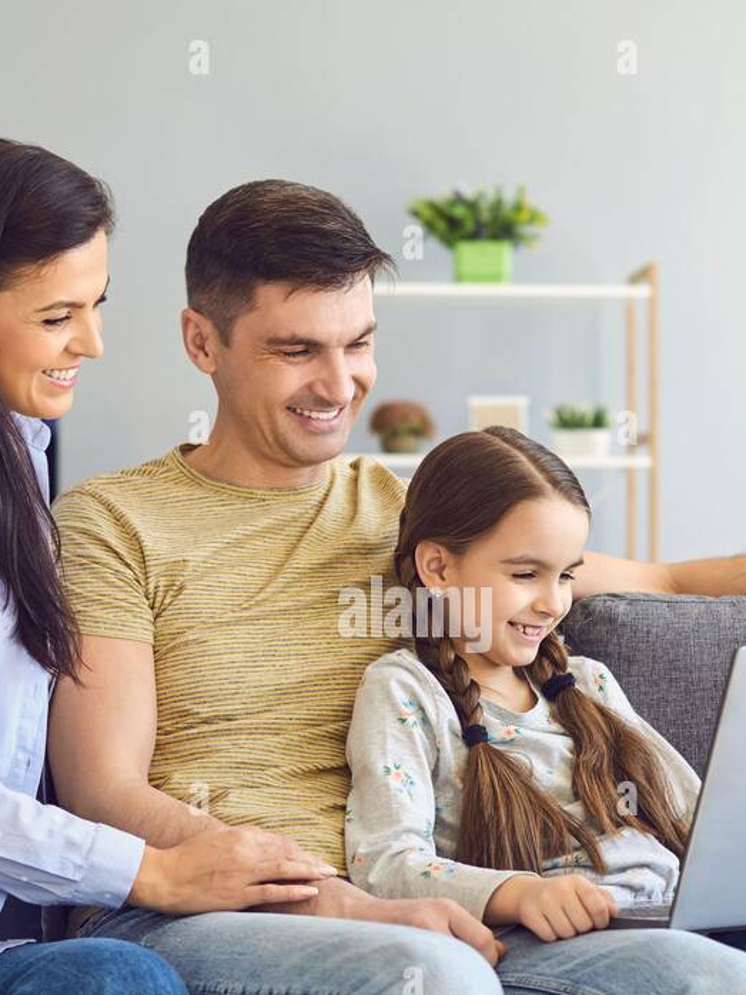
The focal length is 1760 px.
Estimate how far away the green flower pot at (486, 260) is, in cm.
436.7
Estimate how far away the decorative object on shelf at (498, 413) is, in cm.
436.7
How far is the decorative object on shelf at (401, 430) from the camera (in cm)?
444.1
